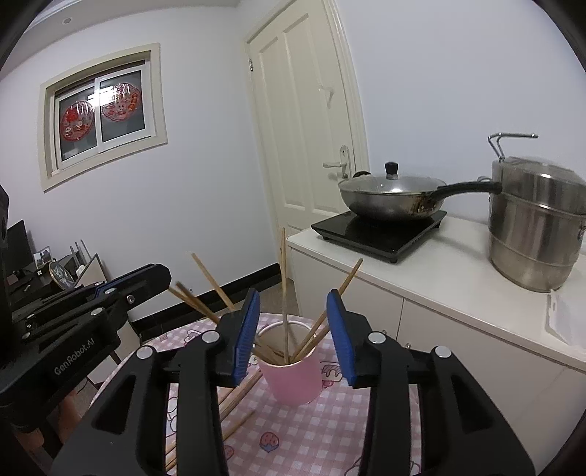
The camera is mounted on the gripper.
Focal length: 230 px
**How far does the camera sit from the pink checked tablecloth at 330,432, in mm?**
211 mm

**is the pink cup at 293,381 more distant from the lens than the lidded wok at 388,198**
no

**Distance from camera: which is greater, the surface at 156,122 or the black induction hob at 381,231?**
the surface at 156,122

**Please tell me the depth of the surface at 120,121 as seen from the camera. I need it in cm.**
110.0 cm

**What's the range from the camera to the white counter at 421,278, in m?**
0.388 m

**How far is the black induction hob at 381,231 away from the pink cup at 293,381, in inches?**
16.6 in

